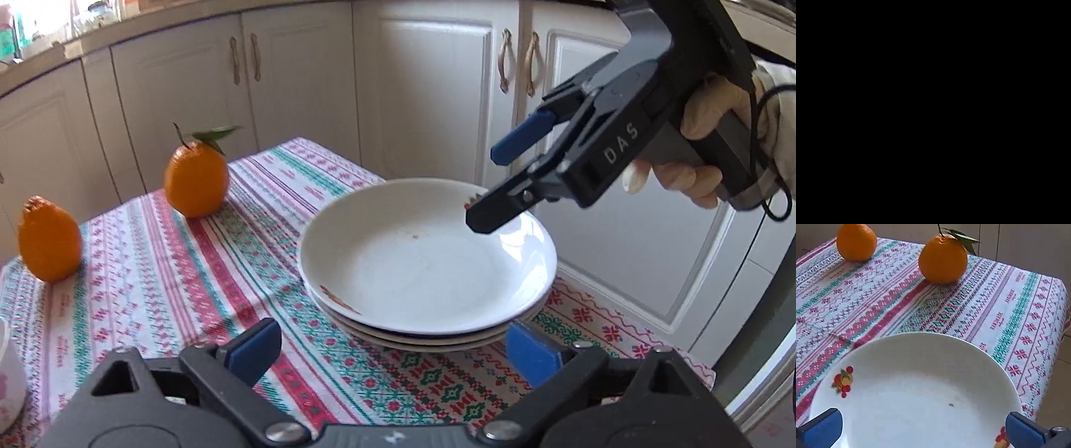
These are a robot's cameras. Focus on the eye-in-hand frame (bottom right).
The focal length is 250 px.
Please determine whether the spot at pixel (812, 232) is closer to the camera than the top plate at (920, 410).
no
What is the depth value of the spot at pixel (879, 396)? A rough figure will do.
The camera is 25 cm from the spot at pixel (879, 396).
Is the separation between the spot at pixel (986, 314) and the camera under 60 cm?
yes
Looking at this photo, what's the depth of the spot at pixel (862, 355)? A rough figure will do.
Depth: 25 cm.
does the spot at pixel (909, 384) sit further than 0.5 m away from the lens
no
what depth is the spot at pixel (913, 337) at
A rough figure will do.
Maybe 26 cm.
